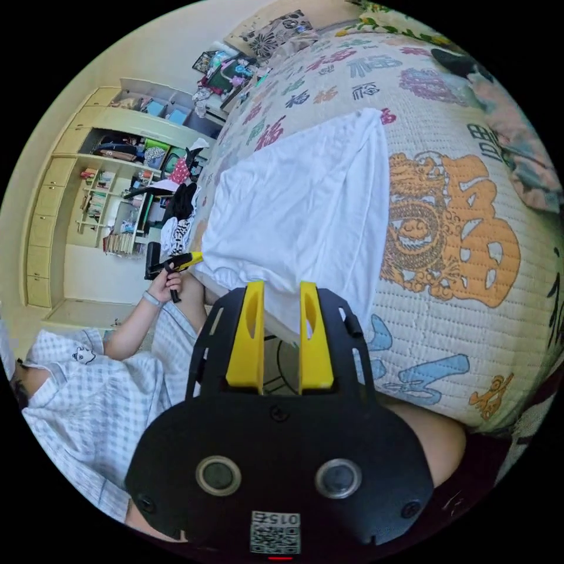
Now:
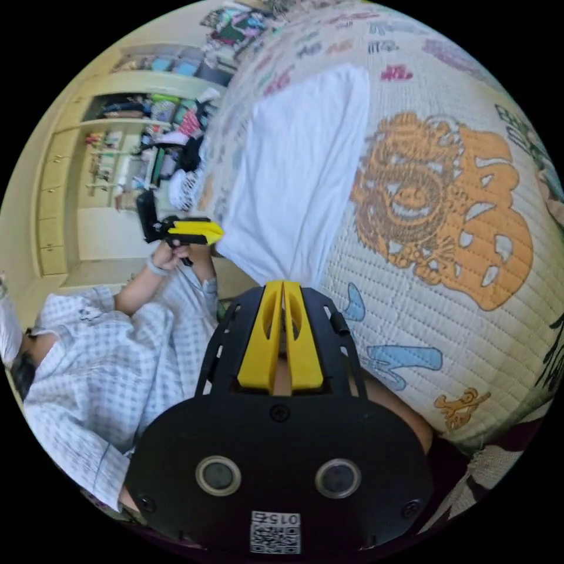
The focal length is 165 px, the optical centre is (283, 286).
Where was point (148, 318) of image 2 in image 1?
[139, 367]
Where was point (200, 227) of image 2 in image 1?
moved
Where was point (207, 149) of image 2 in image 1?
[199, 197]
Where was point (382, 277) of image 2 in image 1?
[402, 304]
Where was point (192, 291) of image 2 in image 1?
[187, 341]
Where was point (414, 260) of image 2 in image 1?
[427, 283]
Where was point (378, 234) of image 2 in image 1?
[391, 266]
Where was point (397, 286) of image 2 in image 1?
[417, 308]
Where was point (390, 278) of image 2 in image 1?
[410, 302]
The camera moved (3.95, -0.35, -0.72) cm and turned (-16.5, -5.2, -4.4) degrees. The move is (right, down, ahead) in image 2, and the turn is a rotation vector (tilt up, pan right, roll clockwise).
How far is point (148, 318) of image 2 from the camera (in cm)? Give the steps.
In image 1: (139, 367)
Lens distortion: too large to triangulate
Depth by eye ≈ 31.6 cm
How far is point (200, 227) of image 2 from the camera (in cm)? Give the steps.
In image 1: it moved, so can't triangulate
Depth by eye ≈ 29.4 cm
